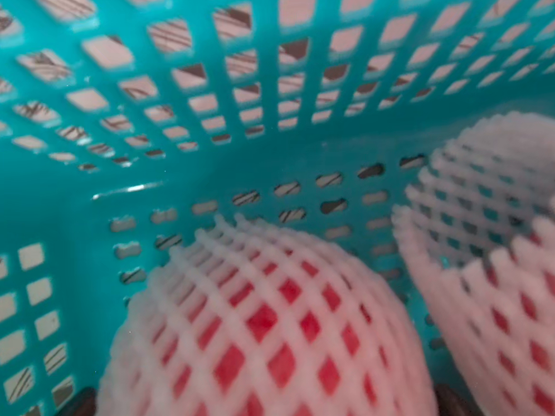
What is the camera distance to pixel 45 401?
0.369ft

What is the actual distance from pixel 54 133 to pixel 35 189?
0.107 ft

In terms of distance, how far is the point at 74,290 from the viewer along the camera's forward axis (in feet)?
0.42

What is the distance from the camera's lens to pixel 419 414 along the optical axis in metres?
0.08

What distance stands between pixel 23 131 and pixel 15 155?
1.6 cm

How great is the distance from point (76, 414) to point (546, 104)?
165 millimetres

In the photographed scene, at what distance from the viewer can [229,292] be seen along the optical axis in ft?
0.27

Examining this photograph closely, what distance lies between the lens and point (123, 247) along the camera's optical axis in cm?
13.6

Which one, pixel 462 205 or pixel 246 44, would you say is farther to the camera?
pixel 462 205

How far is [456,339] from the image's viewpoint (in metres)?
0.09

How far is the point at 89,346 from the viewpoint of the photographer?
132mm

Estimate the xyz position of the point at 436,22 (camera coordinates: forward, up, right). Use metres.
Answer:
(0.075, 0.034, 0.031)

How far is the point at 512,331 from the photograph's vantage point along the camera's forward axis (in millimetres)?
80

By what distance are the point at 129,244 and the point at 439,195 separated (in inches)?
4.14

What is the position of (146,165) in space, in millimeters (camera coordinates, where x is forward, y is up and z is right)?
(119, 13, -43)

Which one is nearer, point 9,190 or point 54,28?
point 54,28

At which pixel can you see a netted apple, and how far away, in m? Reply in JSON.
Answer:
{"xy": [258, 330], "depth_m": 0.075}

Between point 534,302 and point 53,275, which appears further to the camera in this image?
point 53,275
